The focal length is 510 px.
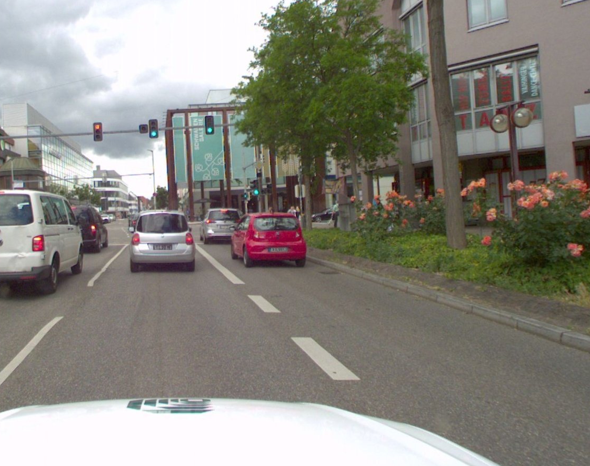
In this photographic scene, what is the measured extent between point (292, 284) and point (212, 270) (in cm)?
316

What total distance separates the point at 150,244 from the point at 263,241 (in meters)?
3.06

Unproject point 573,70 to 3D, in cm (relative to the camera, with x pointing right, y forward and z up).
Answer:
(999, 2238, 613)

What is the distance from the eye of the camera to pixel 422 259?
39.7 feet

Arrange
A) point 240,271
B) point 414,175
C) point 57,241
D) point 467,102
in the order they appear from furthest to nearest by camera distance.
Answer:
point 414,175
point 467,102
point 240,271
point 57,241

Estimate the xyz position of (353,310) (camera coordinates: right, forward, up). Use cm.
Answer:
(75, 807, -112)

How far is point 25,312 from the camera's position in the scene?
7310mm

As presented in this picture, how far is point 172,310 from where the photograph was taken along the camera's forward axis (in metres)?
7.56

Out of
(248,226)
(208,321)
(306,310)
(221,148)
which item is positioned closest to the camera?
(208,321)

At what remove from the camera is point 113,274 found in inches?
465

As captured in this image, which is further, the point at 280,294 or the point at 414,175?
the point at 414,175

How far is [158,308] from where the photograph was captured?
25.0ft

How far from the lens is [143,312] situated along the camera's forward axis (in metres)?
7.33

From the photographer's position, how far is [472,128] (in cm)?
2453

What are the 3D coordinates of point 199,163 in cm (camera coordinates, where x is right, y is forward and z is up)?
(-1112, 5703, 776)

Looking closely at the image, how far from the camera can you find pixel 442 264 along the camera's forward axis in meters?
10.4

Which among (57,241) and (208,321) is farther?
(57,241)

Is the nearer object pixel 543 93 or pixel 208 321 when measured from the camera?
pixel 208 321

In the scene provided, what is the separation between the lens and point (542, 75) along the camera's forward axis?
23.0 m

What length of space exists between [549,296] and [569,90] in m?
17.1

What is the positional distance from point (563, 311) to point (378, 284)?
4126mm

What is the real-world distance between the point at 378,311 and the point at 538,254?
2794 mm

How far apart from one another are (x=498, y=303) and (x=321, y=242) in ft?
32.2
